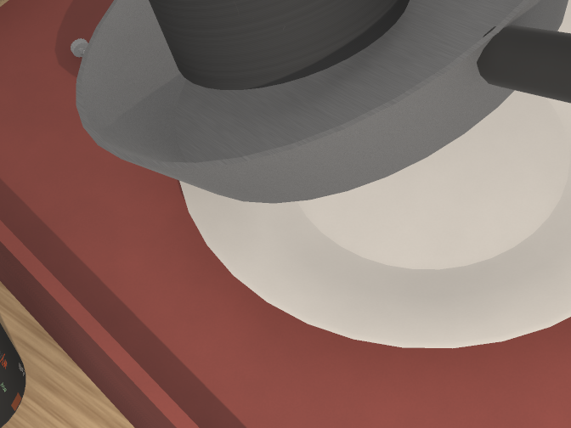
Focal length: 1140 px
Looking through the camera, point (353,380) is about 483mm away.
The straight-line distance between point (414,172) and point (495,310) is 90mm.
Checking point (382,307) against point (68,120), the one with less depth is point (382,307).
